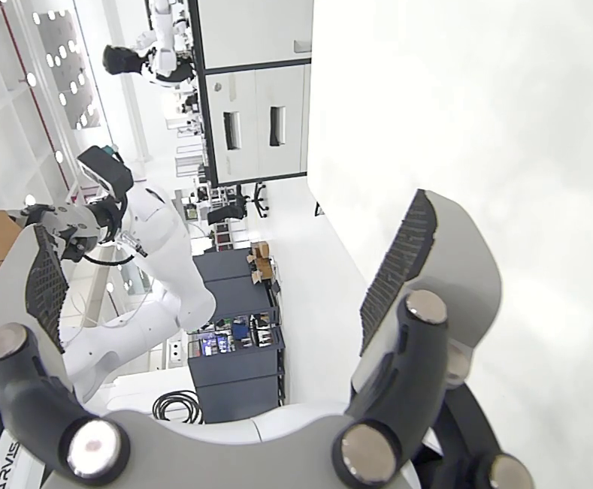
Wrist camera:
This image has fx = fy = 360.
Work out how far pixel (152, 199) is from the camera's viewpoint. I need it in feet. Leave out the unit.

1.8

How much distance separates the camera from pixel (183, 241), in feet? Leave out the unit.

2.0

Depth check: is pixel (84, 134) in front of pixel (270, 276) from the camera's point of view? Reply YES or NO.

NO

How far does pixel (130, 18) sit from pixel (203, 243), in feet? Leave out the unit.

12.0

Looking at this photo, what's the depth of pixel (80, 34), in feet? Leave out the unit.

15.9

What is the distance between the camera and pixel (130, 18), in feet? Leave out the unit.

16.0

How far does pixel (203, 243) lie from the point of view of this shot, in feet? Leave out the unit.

16.9

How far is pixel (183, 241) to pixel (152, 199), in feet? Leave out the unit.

0.3

